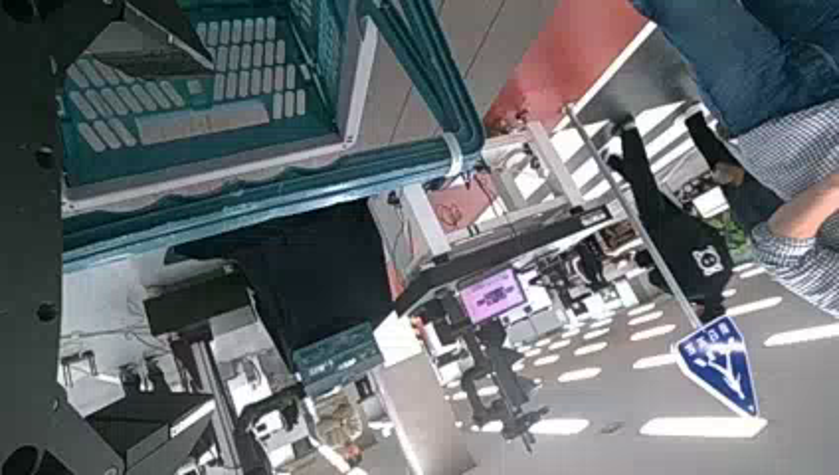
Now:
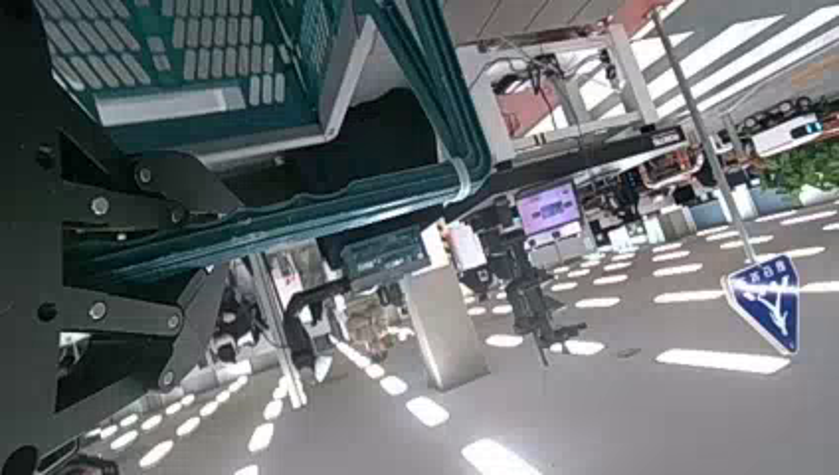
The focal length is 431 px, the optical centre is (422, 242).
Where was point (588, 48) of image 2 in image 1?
[511, 143]
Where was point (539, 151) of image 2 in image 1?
[474, 242]
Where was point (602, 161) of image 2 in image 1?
[538, 244]
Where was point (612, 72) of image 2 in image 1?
[536, 162]
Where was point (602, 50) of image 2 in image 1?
[524, 144]
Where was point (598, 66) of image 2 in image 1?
[524, 158]
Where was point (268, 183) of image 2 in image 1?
[218, 292]
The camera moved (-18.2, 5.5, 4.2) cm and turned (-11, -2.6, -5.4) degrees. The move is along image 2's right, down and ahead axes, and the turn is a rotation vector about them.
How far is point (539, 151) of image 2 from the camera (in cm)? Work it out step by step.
Same point in image 1: (474, 242)
Lens distortion: small
Corrected for the turn = (474, 242) rotated by (11, 2.6, 5.4) degrees = (499, 164)
Shift in x = 499 - 539 = -40 px
Pixels from centre = 499 - 422 = 77 px
Depth = (focal length * move right - pixels from centre * move ahead) / shift = (431 * (-18.2) - 77 * 4.2) / (-40) = (-7844.2 - 323.4) / (-40) = -8167.6 / (-40) = 204.2 cm
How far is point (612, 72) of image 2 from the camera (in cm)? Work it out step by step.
Same point in image 1: (536, 162)
Lens distortion: small
Corrected for the turn = (536, 162) rotated by (11, 2.6, 5.4) degrees = (576, 84)
Shift in x = 576 - 612 = -36 px
Pixels from centre = 576 - 422 = 154 px
Depth = (focal length * move right - pixels from centre * move ahead) / shift = (431 * (-18.2) - 154 * 4.2) / (-36) = (-7844.2 - 646.8) / (-36) = -8491 / (-36) = 235.9 cm
